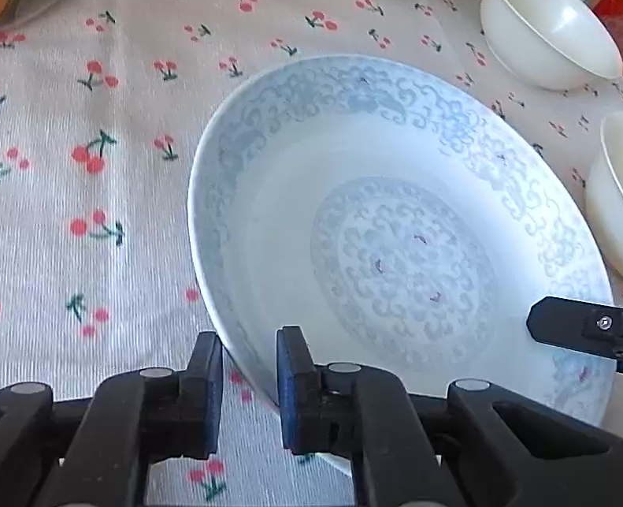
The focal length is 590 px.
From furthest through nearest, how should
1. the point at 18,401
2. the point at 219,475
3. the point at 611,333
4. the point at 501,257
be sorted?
1. the point at 501,257
2. the point at 611,333
3. the point at 219,475
4. the point at 18,401

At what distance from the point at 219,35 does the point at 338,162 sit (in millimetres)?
86

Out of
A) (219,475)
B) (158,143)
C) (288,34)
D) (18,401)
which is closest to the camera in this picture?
(18,401)

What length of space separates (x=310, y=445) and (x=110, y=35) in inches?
7.38

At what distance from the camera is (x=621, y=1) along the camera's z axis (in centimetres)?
65.0

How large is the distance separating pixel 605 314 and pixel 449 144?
0.325 feet

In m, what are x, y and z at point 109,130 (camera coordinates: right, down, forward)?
(-0.071, -0.043, 0.197)

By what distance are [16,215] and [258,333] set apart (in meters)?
0.085

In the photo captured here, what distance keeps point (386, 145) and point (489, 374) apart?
0.100m

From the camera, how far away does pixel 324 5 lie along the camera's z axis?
296 millimetres

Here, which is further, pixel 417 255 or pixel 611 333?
pixel 417 255

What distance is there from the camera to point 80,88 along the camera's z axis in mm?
199

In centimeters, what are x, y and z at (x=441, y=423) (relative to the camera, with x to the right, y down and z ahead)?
(2.3, 2.9, 9.6)

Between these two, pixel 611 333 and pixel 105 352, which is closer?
pixel 105 352

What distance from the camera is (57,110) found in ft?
0.622

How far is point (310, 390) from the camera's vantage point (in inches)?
4.35

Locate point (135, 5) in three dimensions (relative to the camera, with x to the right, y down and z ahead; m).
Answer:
(-0.076, -0.109, 0.235)

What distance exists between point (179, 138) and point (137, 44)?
5.0 cm

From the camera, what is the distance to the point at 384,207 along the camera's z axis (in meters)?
0.226

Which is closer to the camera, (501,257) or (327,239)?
(327,239)

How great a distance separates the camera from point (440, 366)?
20.4cm

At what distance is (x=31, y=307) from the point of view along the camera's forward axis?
0.517 ft

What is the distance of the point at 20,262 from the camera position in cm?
16.2
